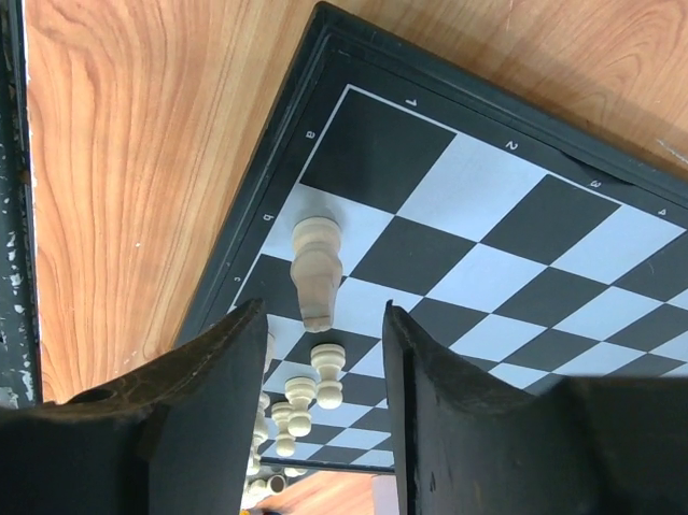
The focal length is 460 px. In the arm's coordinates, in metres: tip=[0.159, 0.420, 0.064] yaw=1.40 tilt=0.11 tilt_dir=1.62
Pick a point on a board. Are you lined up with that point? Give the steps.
Board: at (572, 267)
Where the gripper would land: (322, 310)
Offset right in the image ~ 0.101 m
Offset up in the image ~ -0.019 m, ignoring height (the point only appears above the landing spot because of the viewpoint)
Image right, in the arm's axes = (cos(yaw), sin(yaw)) = (cos(1.40), sin(1.40)) = (0.170, 0.985)
Image up, in the arm's axes = (-sin(yaw), cos(yaw)) = (-0.985, 0.170)
Move = offset right * image right + offset up * image up = 0.101 * (0.170, 0.985) + (-0.019) * (-0.985, 0.170) = (0.036, 0.096) m
New position = tip + move = (0.159, 0.420) + (0.036, 0.096) = (0.195, 0.516) m
Distance to move = sqrt(0.036**2 + 0.096**2) = 0.103 m
Lined up (within 0.02 m)? 0.103 >= 0.02, so no
